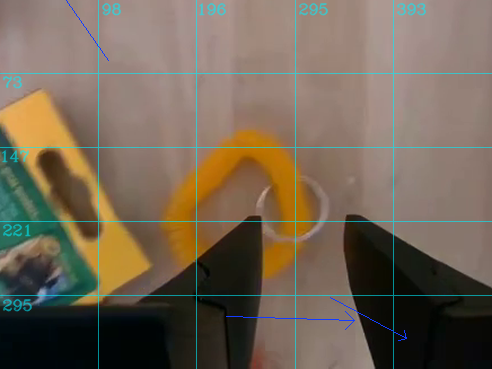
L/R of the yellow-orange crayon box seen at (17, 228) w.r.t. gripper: left
